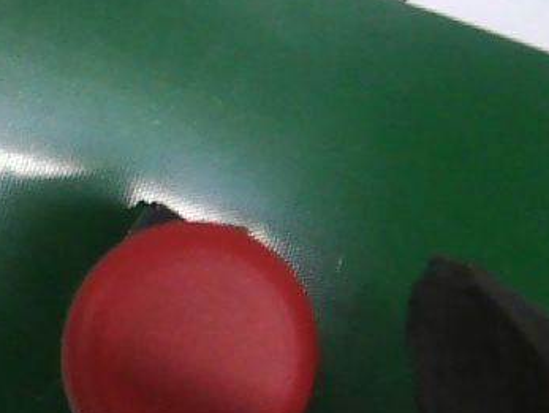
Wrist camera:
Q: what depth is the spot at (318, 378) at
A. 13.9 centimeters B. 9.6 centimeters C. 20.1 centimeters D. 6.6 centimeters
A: C.
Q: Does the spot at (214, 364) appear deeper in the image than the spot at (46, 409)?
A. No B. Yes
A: A.
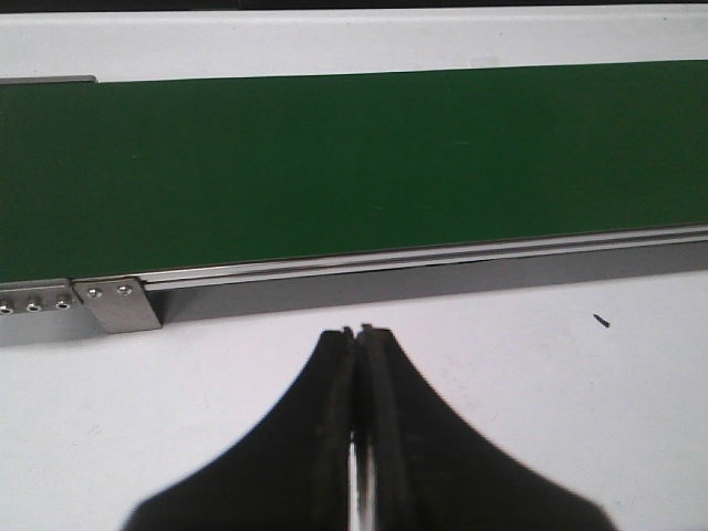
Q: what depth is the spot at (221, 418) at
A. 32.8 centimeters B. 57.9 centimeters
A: A.
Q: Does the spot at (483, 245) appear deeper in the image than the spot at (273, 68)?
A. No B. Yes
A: A.
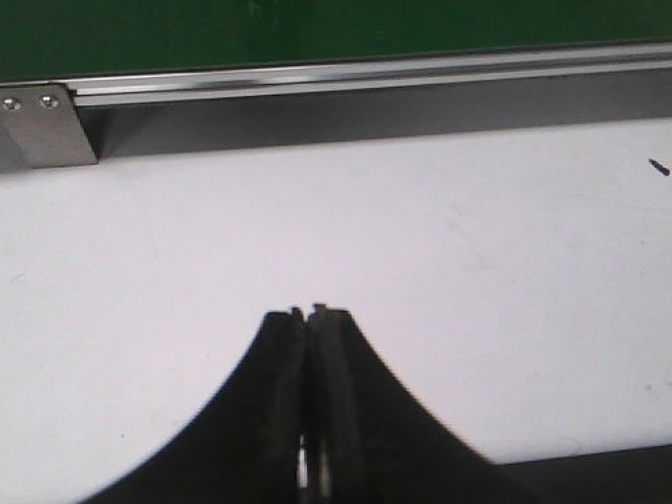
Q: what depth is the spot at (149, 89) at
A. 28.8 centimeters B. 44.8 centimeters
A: A.
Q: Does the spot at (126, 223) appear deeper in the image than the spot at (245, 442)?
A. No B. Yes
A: B.
